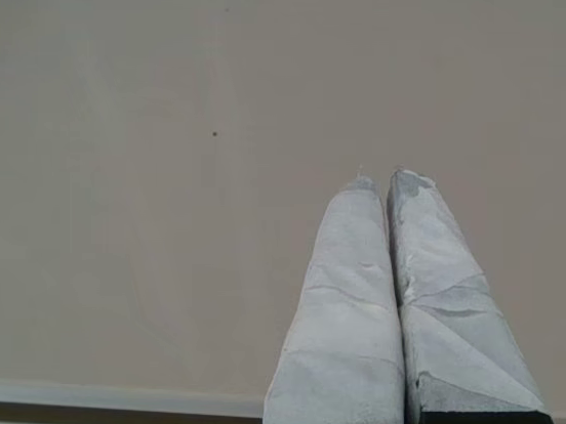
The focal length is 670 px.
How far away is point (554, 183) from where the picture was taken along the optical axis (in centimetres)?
24.8

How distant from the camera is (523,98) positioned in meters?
0.28

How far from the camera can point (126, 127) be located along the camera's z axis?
273mm

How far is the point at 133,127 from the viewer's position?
27.3cm

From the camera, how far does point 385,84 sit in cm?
28.6

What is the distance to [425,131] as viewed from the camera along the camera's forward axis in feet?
0.88

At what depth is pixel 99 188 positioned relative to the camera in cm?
25.2

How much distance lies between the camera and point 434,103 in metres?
0.28
